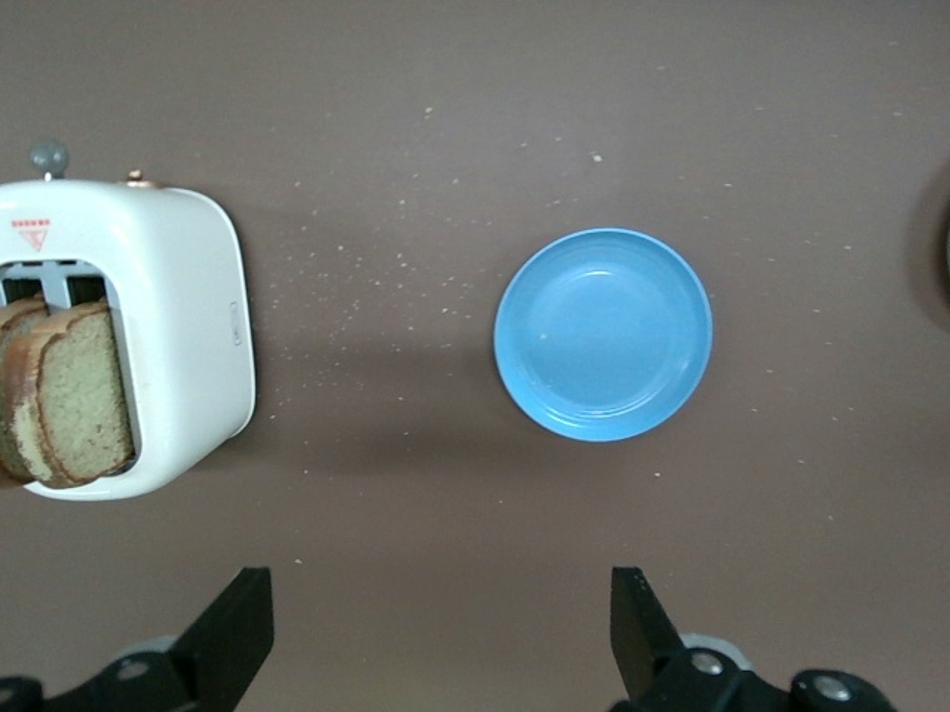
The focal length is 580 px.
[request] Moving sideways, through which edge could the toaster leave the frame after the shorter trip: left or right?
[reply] left
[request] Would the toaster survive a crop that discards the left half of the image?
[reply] no
